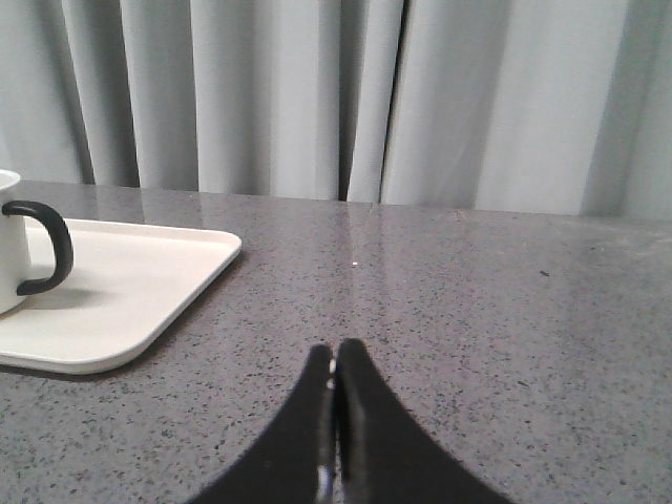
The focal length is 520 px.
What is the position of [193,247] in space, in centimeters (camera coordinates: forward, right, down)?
(48.0, -12.9, 0.7)

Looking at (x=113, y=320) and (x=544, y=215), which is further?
(x=544, y=215)

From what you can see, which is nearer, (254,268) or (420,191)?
(254,268)

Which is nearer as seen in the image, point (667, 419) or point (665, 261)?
point (667, 419)

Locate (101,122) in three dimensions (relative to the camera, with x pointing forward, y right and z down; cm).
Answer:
(68.7, -30.5, -15.5)

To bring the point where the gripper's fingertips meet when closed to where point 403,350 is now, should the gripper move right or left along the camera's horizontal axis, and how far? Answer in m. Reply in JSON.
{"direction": "right", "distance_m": 0.042}

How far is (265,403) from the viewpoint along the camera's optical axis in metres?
0.274

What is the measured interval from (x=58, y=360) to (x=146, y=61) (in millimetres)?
476

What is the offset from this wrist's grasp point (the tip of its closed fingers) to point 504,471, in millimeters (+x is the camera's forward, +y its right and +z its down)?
(118, 74, 73)

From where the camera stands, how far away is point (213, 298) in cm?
38.7

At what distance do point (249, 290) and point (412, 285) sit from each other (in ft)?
0.432

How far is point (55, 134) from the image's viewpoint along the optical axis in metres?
0.693

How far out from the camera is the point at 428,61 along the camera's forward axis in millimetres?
584

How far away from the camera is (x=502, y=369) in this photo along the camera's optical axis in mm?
311

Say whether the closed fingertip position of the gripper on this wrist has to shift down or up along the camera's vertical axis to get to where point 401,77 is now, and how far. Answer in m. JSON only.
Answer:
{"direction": "up", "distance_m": 0.220}

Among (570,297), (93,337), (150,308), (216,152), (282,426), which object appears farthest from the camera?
(216,152)

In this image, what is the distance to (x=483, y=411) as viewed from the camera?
0.274m

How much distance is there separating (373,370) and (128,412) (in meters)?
0.212

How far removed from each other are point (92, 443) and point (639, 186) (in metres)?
0.644

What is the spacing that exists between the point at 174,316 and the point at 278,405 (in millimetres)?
110

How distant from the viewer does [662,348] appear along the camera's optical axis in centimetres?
34.0

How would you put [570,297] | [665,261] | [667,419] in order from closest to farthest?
1. [667,419]
2. [570,297]
3. [665,261]

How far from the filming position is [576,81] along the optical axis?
579 mm

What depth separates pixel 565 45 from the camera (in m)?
0.572

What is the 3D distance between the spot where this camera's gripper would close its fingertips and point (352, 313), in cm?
25.7

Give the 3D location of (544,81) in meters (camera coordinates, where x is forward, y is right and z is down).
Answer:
(0.595, 0.241, -0.181)

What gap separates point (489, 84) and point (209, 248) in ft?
1.266
